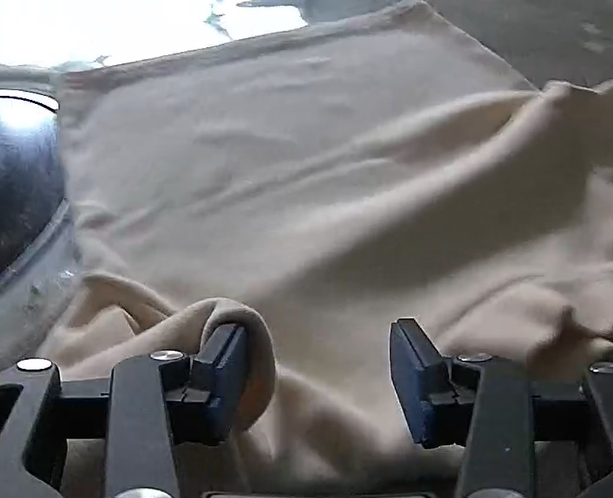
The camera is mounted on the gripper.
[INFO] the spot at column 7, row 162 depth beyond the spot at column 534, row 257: 3.1 inches
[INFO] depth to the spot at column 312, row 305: 9.3 inches
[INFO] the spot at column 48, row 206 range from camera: 11.7 inches
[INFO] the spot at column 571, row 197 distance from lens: 10.8 inches
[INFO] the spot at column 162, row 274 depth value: 9.9 inches
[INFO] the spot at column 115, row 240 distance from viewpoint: 10.5 inches
